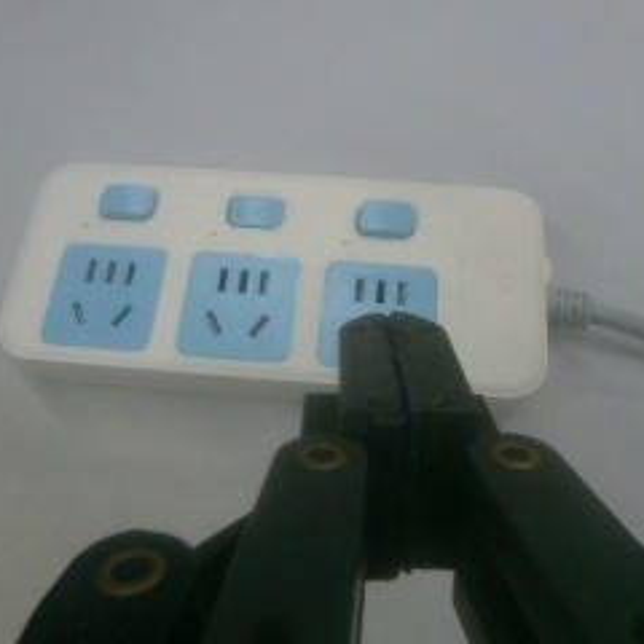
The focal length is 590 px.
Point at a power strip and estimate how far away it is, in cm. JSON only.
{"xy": [194, 275], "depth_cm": 18.1}
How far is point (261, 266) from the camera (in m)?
0.181
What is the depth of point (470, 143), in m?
0.232
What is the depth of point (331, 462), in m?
0.071
